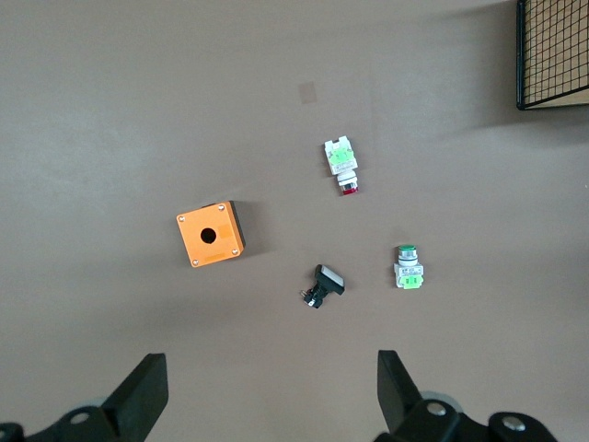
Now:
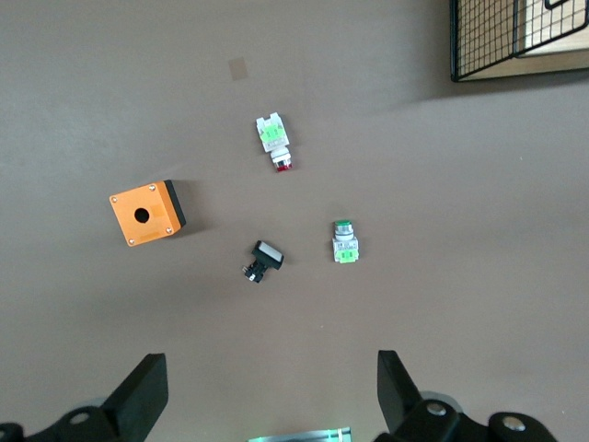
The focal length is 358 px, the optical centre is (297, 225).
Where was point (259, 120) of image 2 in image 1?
[327, 143]
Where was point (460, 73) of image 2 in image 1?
[528, 101]
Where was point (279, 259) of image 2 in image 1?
[341, 284]
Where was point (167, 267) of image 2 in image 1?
[224, 290]
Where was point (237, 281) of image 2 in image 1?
[296, 306]
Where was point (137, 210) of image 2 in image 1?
[204, 230]
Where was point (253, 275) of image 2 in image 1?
[313, 300]
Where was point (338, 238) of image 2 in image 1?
[401, 263]
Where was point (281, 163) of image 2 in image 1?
[348, 186]
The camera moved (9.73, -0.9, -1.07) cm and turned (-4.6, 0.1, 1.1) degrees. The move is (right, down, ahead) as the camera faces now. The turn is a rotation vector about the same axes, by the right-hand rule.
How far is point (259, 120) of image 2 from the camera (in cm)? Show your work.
In image 1: (327, 143)
Lens distortion: small
With the camera's turn undone = (327, 143) rotated by (4.6, -0.1, -1.1) degrees = (325, 112)
Parallax in x = 325 - 259 = 66 px
Pixels from centre = 325 - 297 = 28 px
Depth = (focal length × move right - pixels from centre × move ahead) / parallax = (358 × 9.73 - 28 × (-1.07)) / 66 = (3483.34 - (-29.96)) / 66 = 3513.3 / 66 = 53.2 cm
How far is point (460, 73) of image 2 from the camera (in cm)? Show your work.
In image 1: (528, 101)
Lens distortion: small
With the camera's turn undone = (528, 101) rotated by (4.6, -0.1, -1.1) degrees = (532, 63)
Parallax in x = 532 - 460 = 72 px
Pixels from centre = 532 - 297 = 235 px
Depth = (focal length × move right - pixels from centre × move ahead) / parallax = (358 × 9.73 - 235 × (-1.07)) / 72 = (3483.34 - (-251.45)) / 72 = 3734.79 / 72 = 51.9 cm
